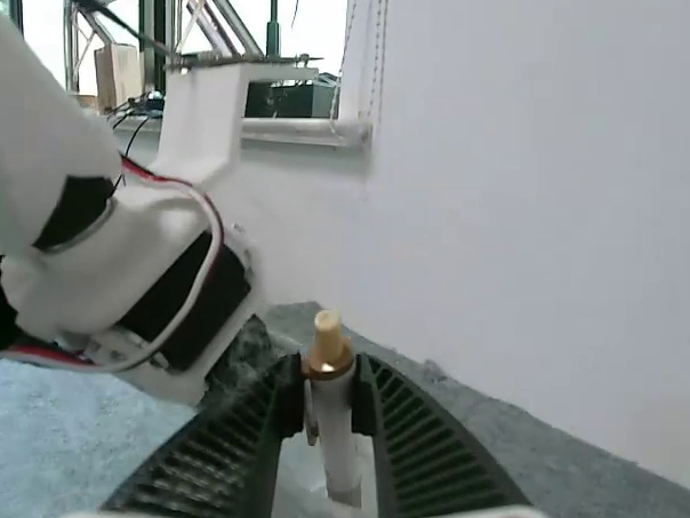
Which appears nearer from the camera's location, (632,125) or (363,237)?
(632,125)

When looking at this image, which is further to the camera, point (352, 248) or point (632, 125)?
point (352, 248)

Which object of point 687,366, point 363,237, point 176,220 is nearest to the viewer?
point 176,220

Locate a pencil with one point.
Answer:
(326, 347)

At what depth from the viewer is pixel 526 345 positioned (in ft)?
1.533

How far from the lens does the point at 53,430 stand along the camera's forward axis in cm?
39.2

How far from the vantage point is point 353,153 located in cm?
62.2

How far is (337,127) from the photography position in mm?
606

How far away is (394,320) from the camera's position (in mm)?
585

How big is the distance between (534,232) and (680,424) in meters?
0.185

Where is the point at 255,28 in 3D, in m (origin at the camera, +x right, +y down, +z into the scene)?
(-0.171, -0.441, 0.998)

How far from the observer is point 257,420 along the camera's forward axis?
0.333 ft

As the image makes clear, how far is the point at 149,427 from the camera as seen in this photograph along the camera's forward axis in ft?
1.313

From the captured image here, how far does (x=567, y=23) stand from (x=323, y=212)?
1.192ft

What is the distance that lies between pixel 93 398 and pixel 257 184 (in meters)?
0.428

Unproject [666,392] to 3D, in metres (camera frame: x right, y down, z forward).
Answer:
(0.241, 0.100, 0.379)

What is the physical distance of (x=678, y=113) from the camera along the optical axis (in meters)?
0.362
